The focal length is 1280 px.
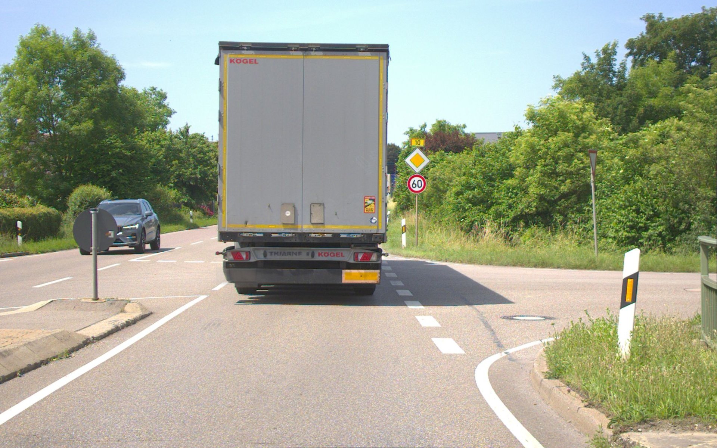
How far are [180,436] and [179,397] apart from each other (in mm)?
1743

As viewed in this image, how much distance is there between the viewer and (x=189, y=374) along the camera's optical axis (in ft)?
37.3

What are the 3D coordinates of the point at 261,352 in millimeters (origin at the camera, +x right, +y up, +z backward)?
(-988, -1378, -13359)

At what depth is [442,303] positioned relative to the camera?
20552 millimetres

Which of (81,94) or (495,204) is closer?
(495,204)

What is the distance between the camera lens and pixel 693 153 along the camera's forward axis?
3581 centimetres

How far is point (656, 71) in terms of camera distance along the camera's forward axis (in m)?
79.1

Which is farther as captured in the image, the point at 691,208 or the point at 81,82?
the point at 81,82

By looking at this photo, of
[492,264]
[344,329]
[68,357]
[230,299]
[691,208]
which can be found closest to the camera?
[68,357]

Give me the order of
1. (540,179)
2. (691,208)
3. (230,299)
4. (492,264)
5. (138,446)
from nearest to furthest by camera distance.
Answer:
(138,446)
(230,299)
(492,264)
(691,208)
(540,179)

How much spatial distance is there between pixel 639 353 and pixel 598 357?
0.78 m

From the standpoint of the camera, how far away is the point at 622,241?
38.9 metres

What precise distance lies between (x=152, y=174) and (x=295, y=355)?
59228mm

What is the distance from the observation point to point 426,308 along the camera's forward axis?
19.3m

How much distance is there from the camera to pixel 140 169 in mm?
70414

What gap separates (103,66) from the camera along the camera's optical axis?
6938 cm

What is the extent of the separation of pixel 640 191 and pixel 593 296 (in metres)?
18.0

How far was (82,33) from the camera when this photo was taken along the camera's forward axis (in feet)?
228

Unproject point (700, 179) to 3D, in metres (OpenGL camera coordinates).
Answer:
(10.76, 1.25, -40.00)

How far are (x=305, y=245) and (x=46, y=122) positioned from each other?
161 feet

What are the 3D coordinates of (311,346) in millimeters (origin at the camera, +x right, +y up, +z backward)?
(-479, -1360, -13819)

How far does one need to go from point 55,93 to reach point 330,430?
61.1m
